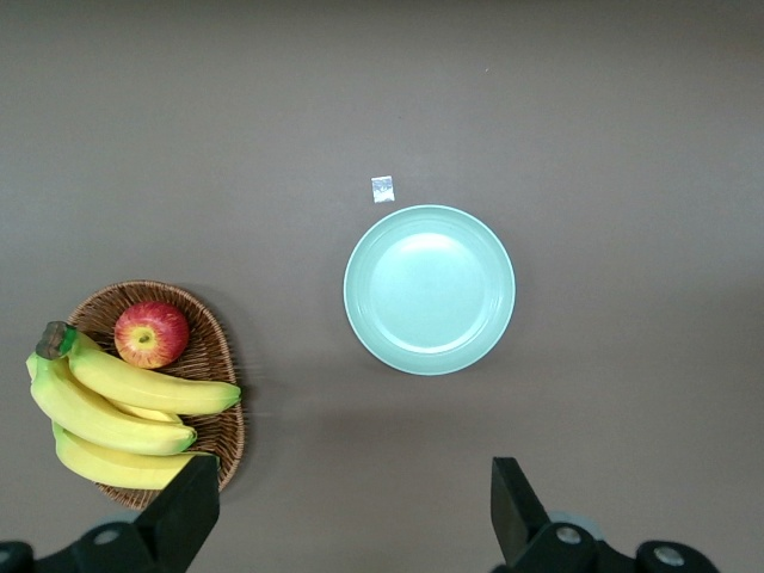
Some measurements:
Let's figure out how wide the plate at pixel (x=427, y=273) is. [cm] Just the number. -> 19.7
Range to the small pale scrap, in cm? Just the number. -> 55.1
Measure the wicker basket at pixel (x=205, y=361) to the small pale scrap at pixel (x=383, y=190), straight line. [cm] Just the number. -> 29.5
